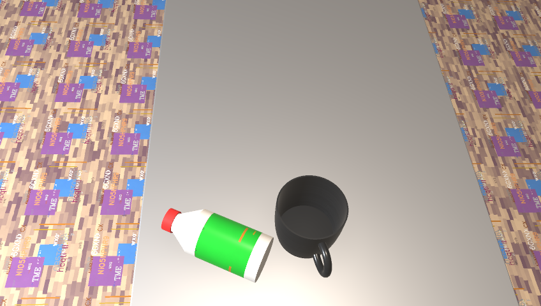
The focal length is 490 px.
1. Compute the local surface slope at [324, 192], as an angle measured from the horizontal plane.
87 deg
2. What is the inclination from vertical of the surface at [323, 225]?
90 deg
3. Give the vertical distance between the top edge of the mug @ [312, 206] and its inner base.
3in
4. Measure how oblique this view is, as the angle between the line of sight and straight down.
35 deg
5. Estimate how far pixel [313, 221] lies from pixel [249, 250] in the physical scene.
5in
